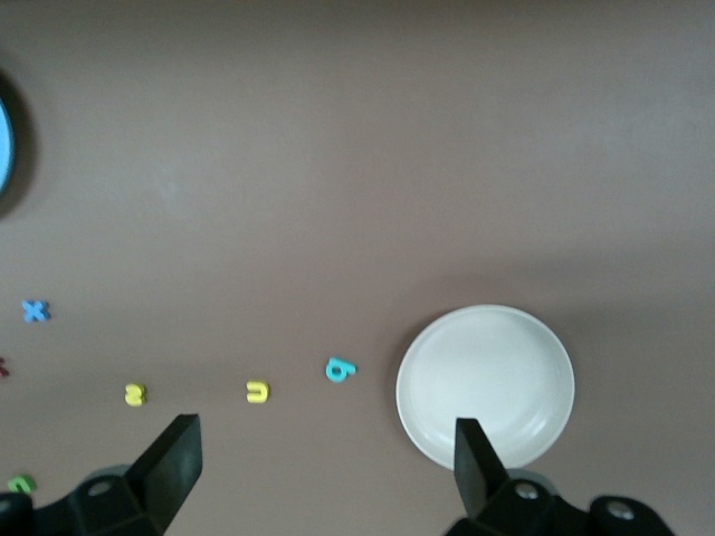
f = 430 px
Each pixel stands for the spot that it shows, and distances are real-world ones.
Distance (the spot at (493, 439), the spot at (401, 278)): 22.0 cm
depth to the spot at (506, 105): 45.6 cm
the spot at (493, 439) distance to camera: 50.5 cm
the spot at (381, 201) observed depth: 47.5 cm
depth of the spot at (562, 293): 48.4 cm
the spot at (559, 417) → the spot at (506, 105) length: 34.8 cm
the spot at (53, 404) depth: 52.5 cm
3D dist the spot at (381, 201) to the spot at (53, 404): 47.0 cm
